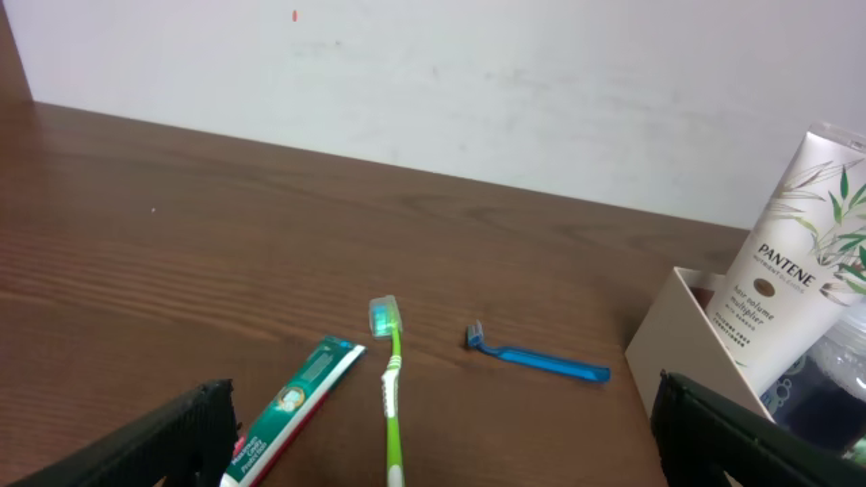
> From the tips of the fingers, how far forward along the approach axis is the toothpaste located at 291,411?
11.2 cm.
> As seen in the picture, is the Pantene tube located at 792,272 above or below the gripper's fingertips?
Above.
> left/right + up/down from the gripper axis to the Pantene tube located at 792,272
Right by 18.7 cm, then down by 4.2 cm.
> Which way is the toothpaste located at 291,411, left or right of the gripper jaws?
Left.
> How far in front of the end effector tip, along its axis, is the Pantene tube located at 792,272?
12.8 cm.
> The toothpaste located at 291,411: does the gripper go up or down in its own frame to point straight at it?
Down.
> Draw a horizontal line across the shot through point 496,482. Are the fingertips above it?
Yes.
